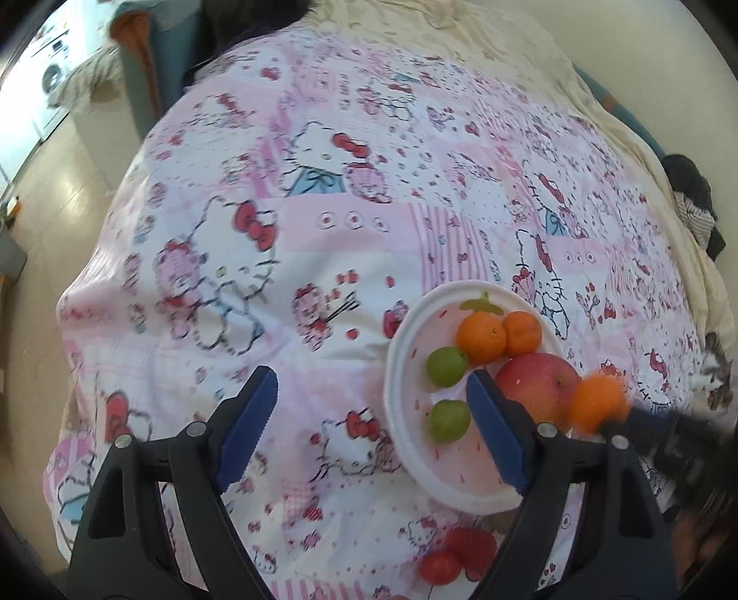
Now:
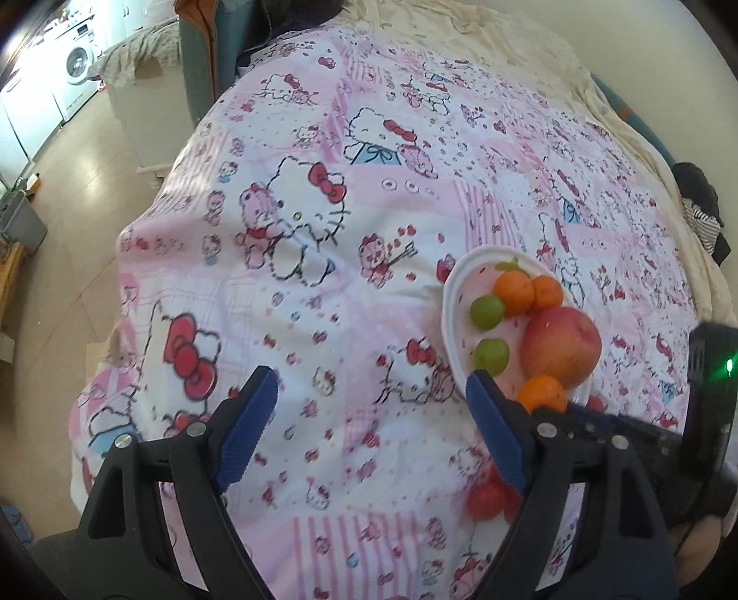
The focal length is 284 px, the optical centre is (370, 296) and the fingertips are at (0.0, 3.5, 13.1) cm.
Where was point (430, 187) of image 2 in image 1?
[379, 216]
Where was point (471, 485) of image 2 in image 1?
[423, 554]
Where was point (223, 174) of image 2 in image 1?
[139, 233]
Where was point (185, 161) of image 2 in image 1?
[115, 211]
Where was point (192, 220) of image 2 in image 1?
[113, 290]
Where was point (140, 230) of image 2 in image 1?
[73, 298]
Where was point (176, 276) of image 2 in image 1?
[110, 347]
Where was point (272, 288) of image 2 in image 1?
[195, 363]
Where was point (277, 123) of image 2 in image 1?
[208, 154]
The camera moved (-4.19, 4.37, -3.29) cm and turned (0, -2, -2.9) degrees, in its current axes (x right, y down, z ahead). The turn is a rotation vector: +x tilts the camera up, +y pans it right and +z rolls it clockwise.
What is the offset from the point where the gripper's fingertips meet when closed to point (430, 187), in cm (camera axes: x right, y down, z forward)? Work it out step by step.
Match in image 1: (379, 216)
Lens distortion: too large to triangulate
Depth ≈ 27.6 cm
Right of the camera ≈ 6.2 cm
Down from the camera ≈ -11.3 cm
Offset = (right, down, depth) - fingertips = (6.2, -11.3, 27.6) - (0.0, 3.5, 13.1) = (6.2, -14.8, 14.5) cm
Would closing now pinch that exact spot? no
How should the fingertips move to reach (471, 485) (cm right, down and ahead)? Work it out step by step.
Match in image 1: (423, 554)
Lens distortion: too large to triangulate
Depth ≈ 16.7 cm
Right of the camera ≈ 7.5 cm
Down from the camera ≈ 14.0 cm
Offset = (right, down, depth) - fingertips = (7.5, 14.0, 16.7) - (0.0, 3.5, 13.1) = (7.5, 10.5, 3.6) cm
Would closing now pinch that exact spot? no
